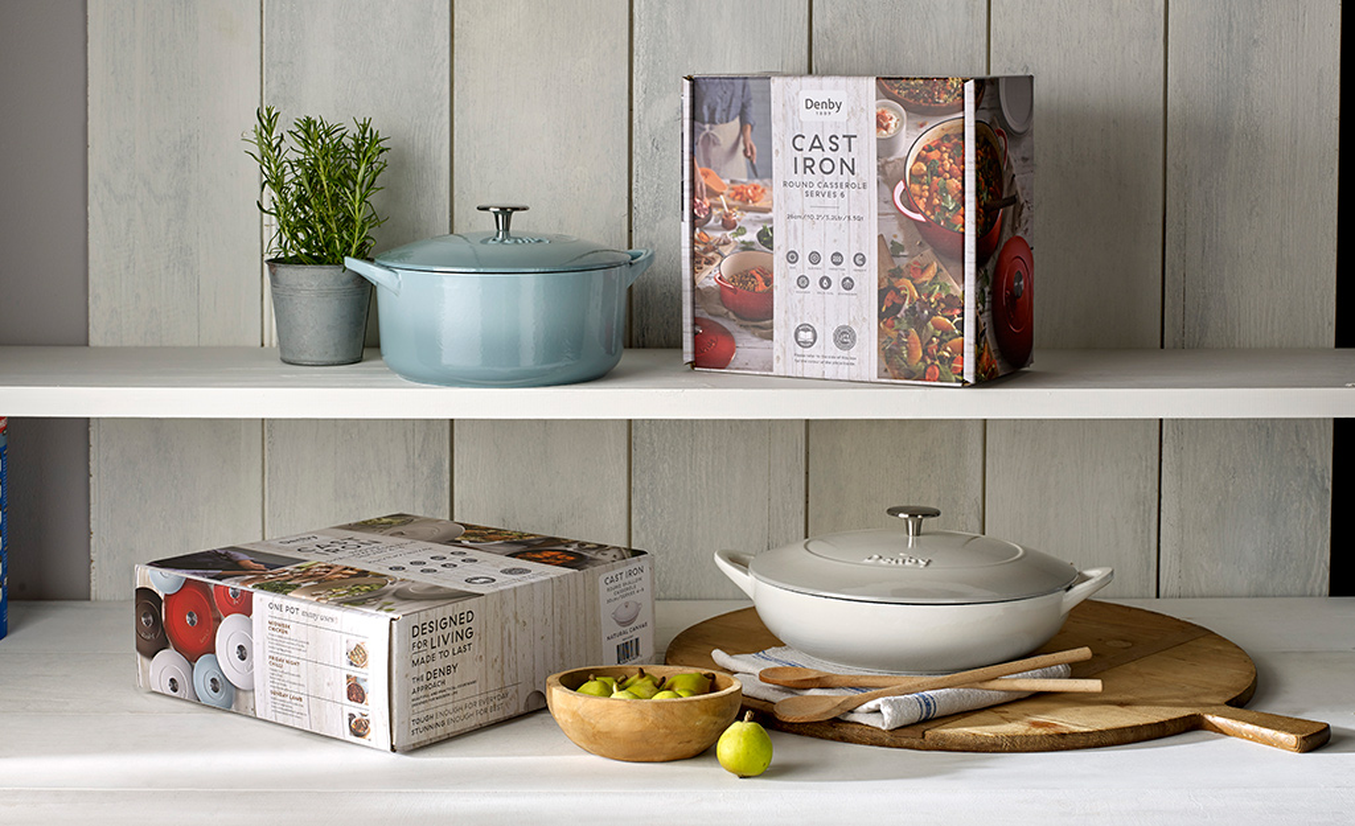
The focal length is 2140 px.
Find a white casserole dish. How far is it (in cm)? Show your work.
Pixel: (911, 595)
Edges: (715, 562), (1103, 587)
Size in pixels = √((1103 - 715)² + (587 - 562)²) = 389 px
Physical size ≈ 35.4 cm
Distance from the camera = focal length × physical size / size in pixels = 2140 × 35.4 / 389 = 194.7 cm
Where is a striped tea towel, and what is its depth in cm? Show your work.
Pixel: (871, 709)
Edges: (714, 660), (1067, 675)
Size in pixels = √((1067 - 714)² + (675 - 660)²) = 353 px
Physical size ≈ 30.9 cm
Distance from the camera = focal length × physical size / size in pixels = 2140 × 30.9 / 353 = 187.3 cm
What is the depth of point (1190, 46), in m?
2.282
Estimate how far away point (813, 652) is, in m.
1.987
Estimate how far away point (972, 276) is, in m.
1.951
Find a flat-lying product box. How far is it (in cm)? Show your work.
Pixel: (387, 623)
Edges: (140, 640), (652, 611)
Size in pixels = √((652 - 140)² + (640 - 611)²) = 513 px
Physical size ≈ 46.3 cm
Distance from the camera = focal length × physical size / size in pixels = 2140 × 46.3 / 513 = 193.1 cm
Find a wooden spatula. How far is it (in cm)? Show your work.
Pixel: (846, 703)
Edges: (777, 714), (1089, 652)
Size in pixels = √((1089 - 777)² + (714 - 652)²) = 318 px
Physical size ≈ 28.0 cm
Distance from the camera = focal length × physical size / size in pixels = 2140 × 28.0 / 318 = 188.4 cm
